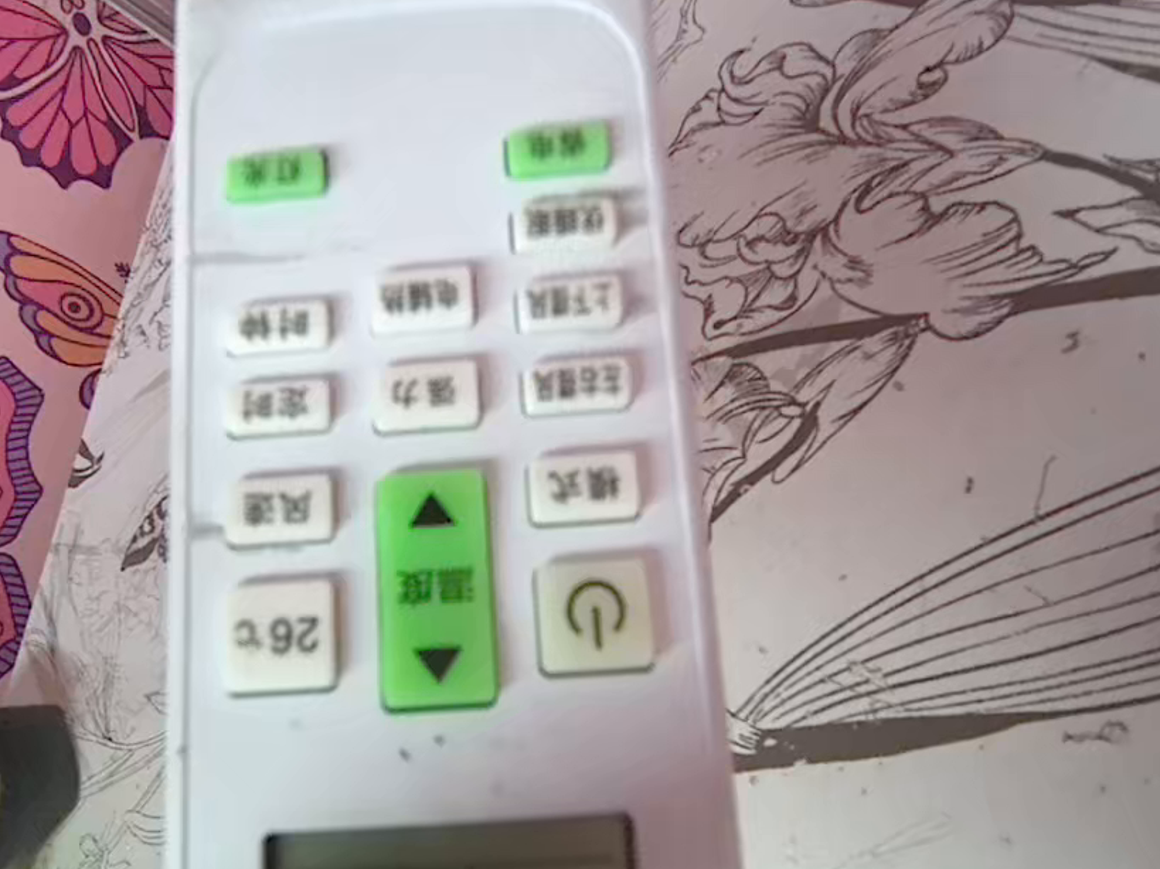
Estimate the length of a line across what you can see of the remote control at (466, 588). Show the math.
True size ≈ 5.2 cm
Opposite edges: (170, 590), (708, 587)
Apparent size = √((708 - 170)² + (590 - 587)²) = 538 px
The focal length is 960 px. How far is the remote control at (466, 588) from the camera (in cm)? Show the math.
Distance from the camera = focal length × true size / apparent size = 960 × 5.2 / 538 = 9.3 cm
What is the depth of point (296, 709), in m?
0.09
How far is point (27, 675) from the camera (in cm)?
49.4
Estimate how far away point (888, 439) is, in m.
0.20
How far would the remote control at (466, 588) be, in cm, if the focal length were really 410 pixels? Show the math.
Distance from the camera = focal length × true size / apparent size = 410 × 5.2 / 538 = 4.0 cm
